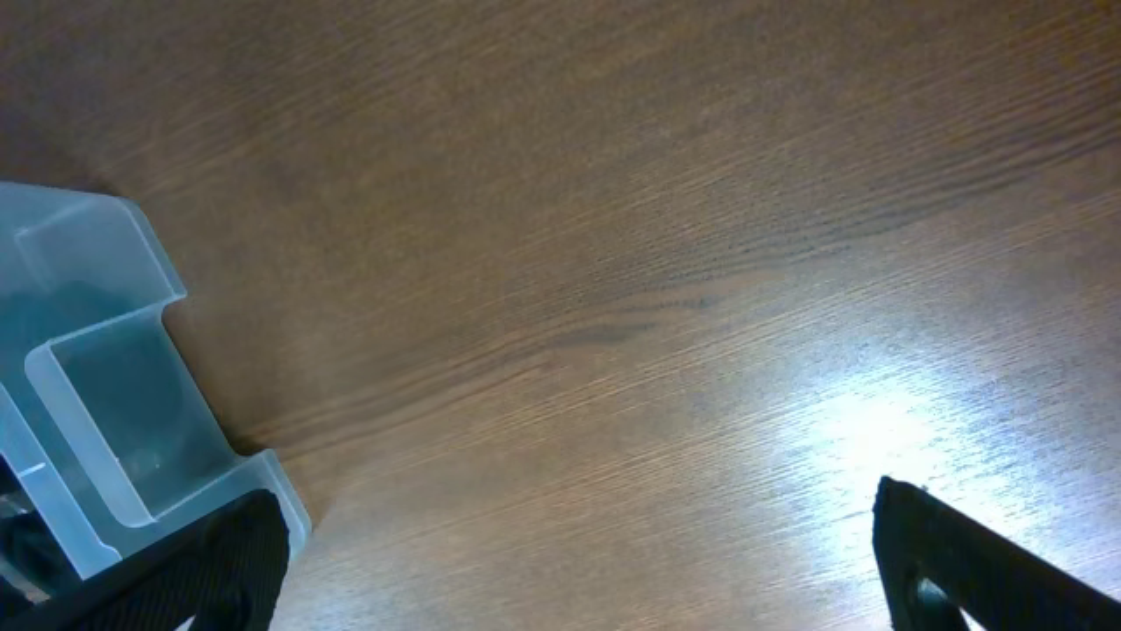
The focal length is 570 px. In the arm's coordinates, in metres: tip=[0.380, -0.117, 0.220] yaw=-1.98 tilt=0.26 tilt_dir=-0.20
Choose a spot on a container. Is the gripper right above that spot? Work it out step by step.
Container: at (149, 449)
Going straight down, the gripper lands at: (580, 305)
Gap right in the picture ≈ -0.221 m
Gap up in the picture ≈ -0.069 m
Picture right, in the arm's axes = (cos(yaw), sin(yaw)) = (cos(-1.98), sin(-1.98)) = (-0.398, -0.917)
Picture up, in the arm's axes = (-sin(yaw), cos(yaw)) = (0.917, -0.398)
Move = gap right × picture right + gap up × picture up = -0.221 × (-0.398, -0.917) + (-0.069) × (0.917, -0.398) = (0.025, 0.230) m
New position = tip + move = (0.380, -0.117) + (0.025, 0.230) = (0.405, 0.113) m
Length of the move = √(0.025² + 0.230²) = 0.231 m
Lined up (within 0.02 m)? 0.231 ≥ 0.02, so no
